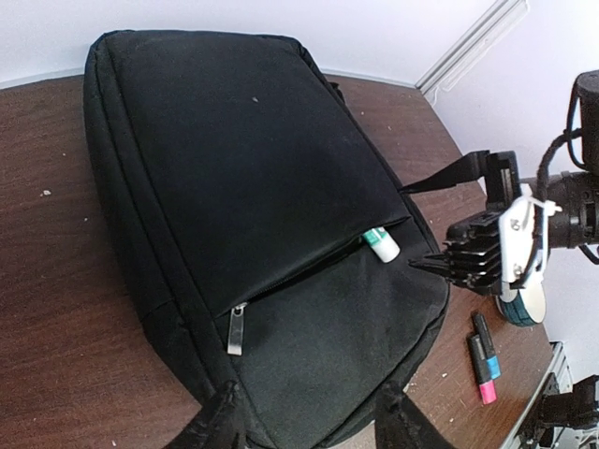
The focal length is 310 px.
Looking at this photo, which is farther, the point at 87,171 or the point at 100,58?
the point at 87,171

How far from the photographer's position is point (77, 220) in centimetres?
24.1

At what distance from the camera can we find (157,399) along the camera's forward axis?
216mm

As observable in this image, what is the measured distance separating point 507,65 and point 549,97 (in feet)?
0.40

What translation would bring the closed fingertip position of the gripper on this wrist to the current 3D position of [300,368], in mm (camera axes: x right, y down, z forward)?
(-5, 32, 94)

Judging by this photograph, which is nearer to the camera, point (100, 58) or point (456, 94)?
point (100, 58)

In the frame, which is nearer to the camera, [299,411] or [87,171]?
[299,411]

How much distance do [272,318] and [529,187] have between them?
192 millimetres

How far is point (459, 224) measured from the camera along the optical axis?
15.2cm

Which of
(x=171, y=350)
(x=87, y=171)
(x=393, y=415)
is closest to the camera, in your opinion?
(x=393, y=415)

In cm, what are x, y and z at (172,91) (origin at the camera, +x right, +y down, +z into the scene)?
(-10.8, -11.5, 22.0)

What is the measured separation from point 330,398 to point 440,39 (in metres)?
0.72

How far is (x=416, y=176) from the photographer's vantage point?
1.652 feet

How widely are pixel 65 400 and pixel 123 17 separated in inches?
16.55

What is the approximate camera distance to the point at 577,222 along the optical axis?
0.16 metres

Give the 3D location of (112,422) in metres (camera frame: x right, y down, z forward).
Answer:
(-0.157, 0.152, 0.190)

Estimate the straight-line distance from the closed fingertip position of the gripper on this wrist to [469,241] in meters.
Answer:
0.11

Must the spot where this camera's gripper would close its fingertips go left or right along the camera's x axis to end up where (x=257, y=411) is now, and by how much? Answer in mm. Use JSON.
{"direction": "left", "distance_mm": 31}

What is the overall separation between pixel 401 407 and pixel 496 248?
11.0cm

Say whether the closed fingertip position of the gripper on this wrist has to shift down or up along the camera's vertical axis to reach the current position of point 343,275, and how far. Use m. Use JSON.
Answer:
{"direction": "up", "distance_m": 0.022}

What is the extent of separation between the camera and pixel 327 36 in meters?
0.47

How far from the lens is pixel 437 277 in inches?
12.55

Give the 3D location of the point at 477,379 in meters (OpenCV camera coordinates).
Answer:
(0.249, 0.212, 0.381)

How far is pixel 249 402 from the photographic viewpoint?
167mm

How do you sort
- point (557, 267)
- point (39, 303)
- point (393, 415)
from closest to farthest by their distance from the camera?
1. point (393, 415)
2. point (39, 303)
3. point (557, 267)

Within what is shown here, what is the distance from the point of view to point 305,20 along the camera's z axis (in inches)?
16.51

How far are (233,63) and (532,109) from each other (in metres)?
0.62
